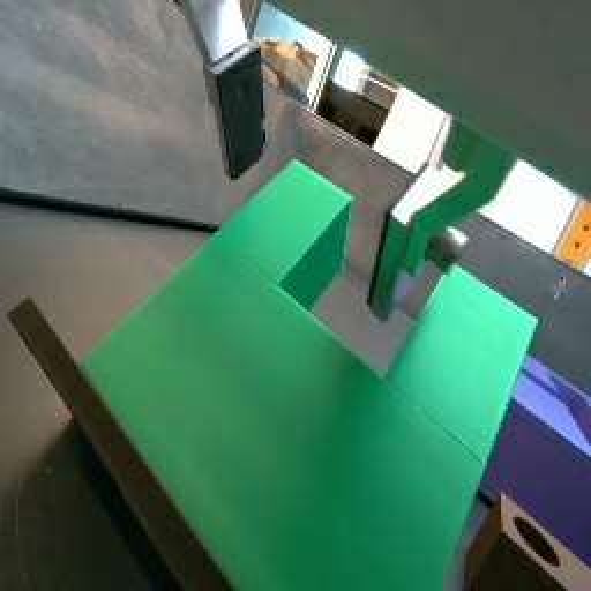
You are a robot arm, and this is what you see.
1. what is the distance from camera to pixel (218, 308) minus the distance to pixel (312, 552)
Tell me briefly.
It's 35 millimetres deeper.
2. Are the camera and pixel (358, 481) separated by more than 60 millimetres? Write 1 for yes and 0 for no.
1
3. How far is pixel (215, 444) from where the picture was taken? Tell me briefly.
91 millimetres, roughly.
